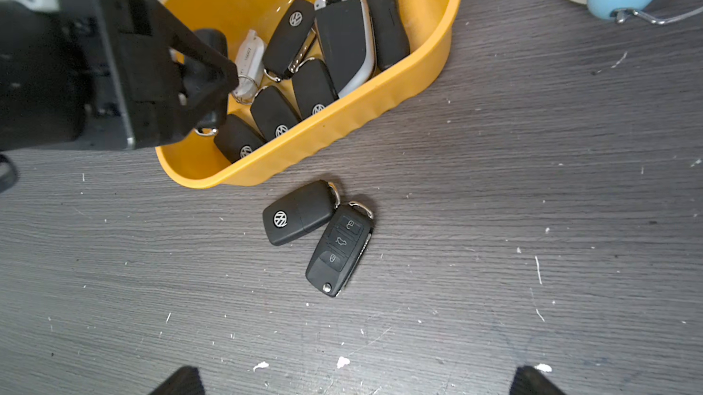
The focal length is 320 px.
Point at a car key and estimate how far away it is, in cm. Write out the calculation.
Location: (349, 231)
Edge pixels: (321, 237), (360, 257)
Span in the image = √((360 - 321)² + (257 - 237)²) = 44 px
Actual span ≈ 3.4 cm
Depth = focal length × actual span / span in the image = 320 × 3.4 / 44 = 24.7 cm
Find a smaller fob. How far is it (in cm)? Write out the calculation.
Location: (314, 92)
Edge pixels: (294, 93), (330, 80)
Span in the image = √((330 - 294)² + (93 - 80)²) = 38 px
Actual span ≈ 3.2 cm
Depth = focal length × actual span / span in the image = 320 × 3.2 / 38 = 26.9 cm
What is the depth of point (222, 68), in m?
0.214
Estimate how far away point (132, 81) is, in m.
0.138
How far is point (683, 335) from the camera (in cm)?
17.9
